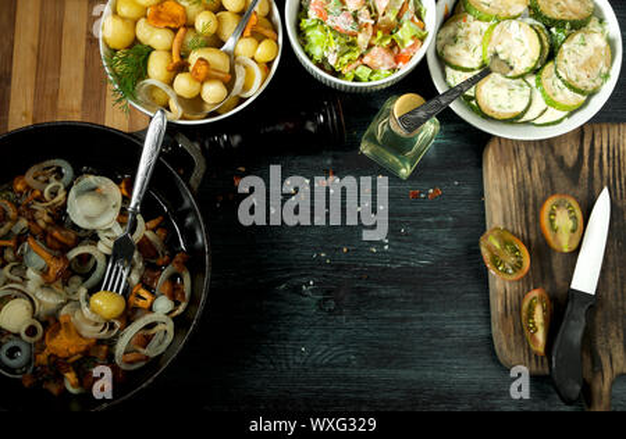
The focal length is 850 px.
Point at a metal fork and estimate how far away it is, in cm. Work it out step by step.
Position in the image: (137, 197)
Endpoints: (111, 291), (162, 110)
Size in the image = √((162 - 111)² + (291 - 110)²) = 188 px
Physical size ≈ 17.9 cm
Distance = focal length · physical size / size in the image = 850 · 17.9 / 188 = 80.9 cm
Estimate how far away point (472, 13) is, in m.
0.84
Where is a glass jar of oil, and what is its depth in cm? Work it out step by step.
Position in the image: (397, 138)
Endpoints: (387, 168), (412, 93)
Size in the image = √((412 - 387)² + (168 - 93)²) = 79 px
Physical size ≈ 8.2 cm
Distance = focal length · physical size / size in the image = 850 · 8.2 / 79 = 88.2 cm
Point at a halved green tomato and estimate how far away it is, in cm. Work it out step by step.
Position in the image: (537, 320)
Endpoints: (536, 289), (537, 354)
Size in the image = √((537 - 536)² + (354 - 289)²) = 65 px
Physical size ≈ 6.6 cm
Distance = focal length · physical size / size in the image = 850 · 6.6 / 65 = 86.3 cm
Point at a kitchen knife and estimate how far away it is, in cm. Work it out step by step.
Position in the image: (580, 304)
Endpoints: (561, 396), (605, 188)
Size in the image = √((605 - 561)² + (396 - 188)²) = 213 px
Physical size ≈ 21.4 cm
Distance = focal length · physical size / size in the image = 850 · 21.4 / 213 = 85.4 cm
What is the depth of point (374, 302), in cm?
88.4
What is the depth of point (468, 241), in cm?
89.1
